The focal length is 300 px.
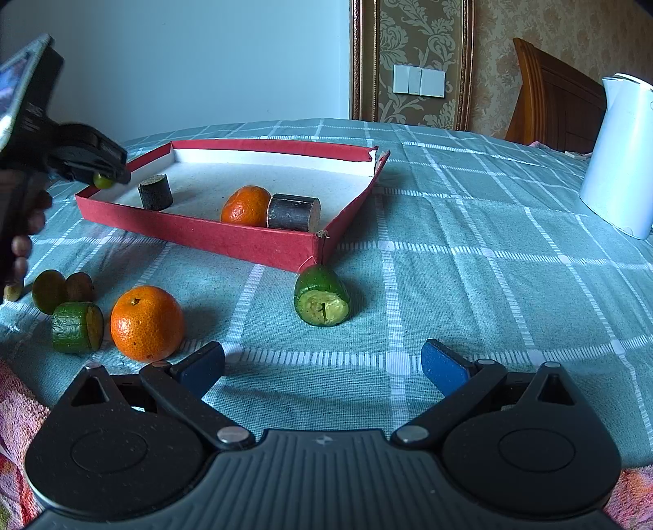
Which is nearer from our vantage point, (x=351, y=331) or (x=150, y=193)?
(x=351, y=331)

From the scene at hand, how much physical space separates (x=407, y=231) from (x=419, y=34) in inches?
31.67

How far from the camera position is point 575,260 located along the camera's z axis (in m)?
0.222

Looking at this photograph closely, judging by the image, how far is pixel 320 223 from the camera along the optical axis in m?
0.258

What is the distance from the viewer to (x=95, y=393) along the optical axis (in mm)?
67

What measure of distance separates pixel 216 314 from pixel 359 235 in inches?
5.04

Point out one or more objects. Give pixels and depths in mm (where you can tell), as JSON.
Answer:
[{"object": "small brown fruit", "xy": [80, 285], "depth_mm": 173}, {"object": "white kettle", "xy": [620, 159]}]

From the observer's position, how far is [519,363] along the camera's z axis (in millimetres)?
144

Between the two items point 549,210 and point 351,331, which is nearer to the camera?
point 351,331

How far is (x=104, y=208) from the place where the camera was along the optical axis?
0.811ft

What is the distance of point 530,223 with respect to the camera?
0.272 m

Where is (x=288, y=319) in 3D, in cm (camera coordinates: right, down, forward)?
(-2.0, 2.7, 17.7)

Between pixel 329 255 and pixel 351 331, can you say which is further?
pixel 329 255

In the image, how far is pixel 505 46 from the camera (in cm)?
72.5

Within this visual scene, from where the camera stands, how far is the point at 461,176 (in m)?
0.362

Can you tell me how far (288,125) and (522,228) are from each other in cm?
48.9

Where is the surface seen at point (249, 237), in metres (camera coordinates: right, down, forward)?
(-0.050, -0.023, 0.199)

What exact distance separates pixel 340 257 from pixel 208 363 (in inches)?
5.21
